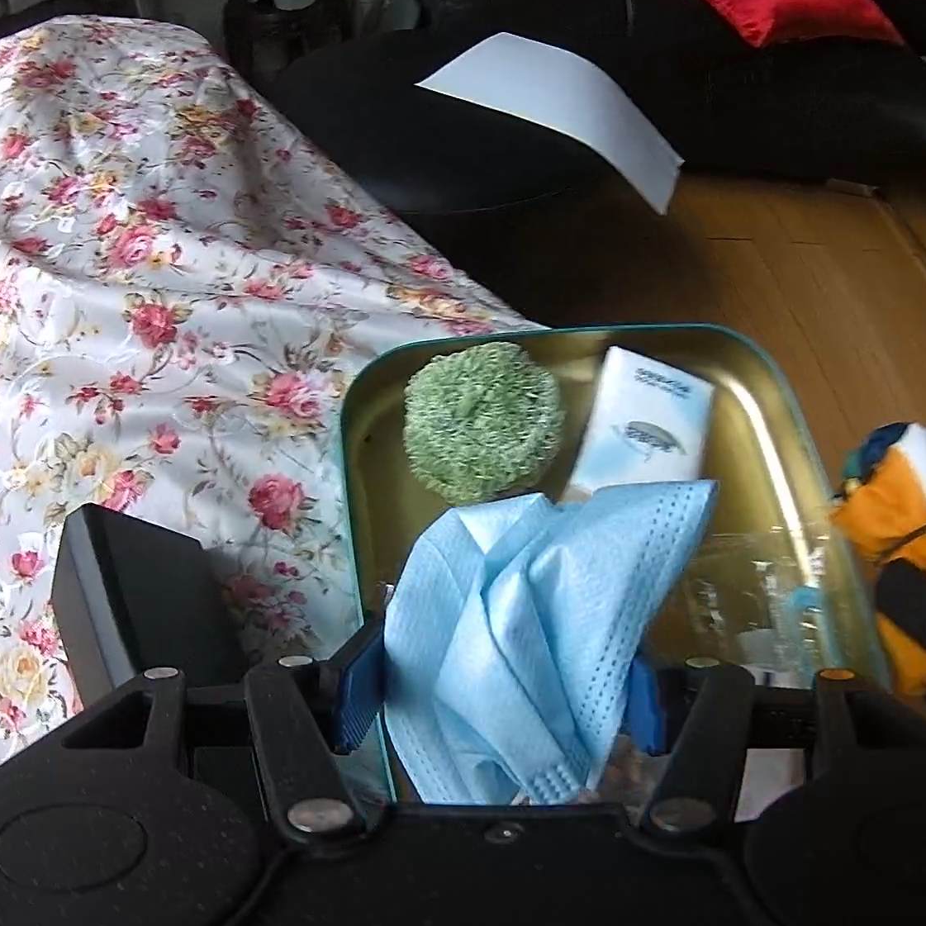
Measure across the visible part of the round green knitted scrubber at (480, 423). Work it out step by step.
True size ≈ 5.9 cm
Endpoints: (403, 441), (562, 404)
Size in the image = √((562 − 403)² + (441 − 404)²) = 163 px
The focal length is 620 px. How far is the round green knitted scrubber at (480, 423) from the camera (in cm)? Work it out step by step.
Distance = focal length × true size ÷ size in the image = 620 × 5.9 ÷ 163 = 22.4 cm
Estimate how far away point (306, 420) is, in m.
0.247
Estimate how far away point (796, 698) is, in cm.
8.8
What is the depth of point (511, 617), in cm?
11.4
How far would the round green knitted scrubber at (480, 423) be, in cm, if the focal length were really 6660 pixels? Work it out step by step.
Distance = focal length × true size ÷ size in the image = 6660 × 5.9 ÷ 163 = 241.1 cm
